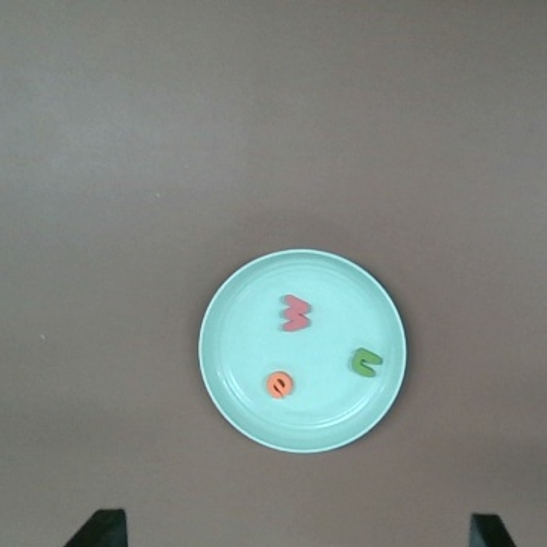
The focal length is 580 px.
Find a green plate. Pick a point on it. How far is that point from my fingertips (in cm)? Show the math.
Where the fingertips would meet: at (303, 526), depth ≈ 16.4 cm
Green plate: at (241, 358), depth ≈ 57.6 cm
Ahead = object depth - fingertip depth = 57.6 - 16.4 = 41.2 cm
Right of the fingertips ≈ -8.9 cm
Down from the fingertips ≈ -1.7 cm
Total distance = √(ahead² + right² + down²) = √(41.2² + (-8.9)² + (-1.7)²) = 42.2 cm
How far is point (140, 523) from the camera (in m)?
0.61
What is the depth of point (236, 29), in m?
0.54
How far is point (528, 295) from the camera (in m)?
0.56
